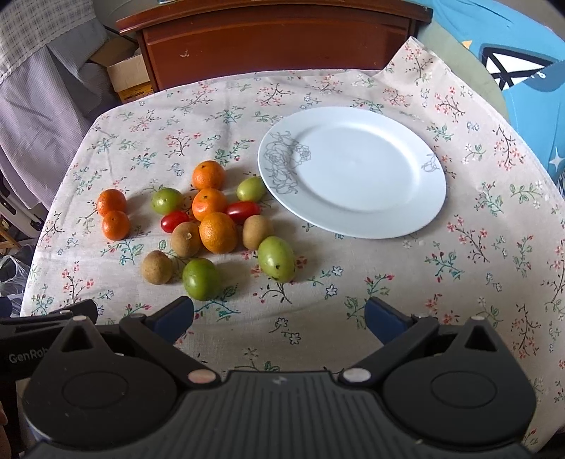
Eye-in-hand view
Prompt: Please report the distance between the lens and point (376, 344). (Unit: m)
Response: About 0.175 metres

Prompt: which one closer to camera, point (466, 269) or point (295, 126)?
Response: Point (466, 269)

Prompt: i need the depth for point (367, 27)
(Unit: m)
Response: About 0.302 metres

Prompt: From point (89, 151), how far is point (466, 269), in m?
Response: About 0.511 metres

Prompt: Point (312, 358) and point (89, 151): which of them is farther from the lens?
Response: Point (89, 151)

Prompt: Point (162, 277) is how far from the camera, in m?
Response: About 0.194 metres

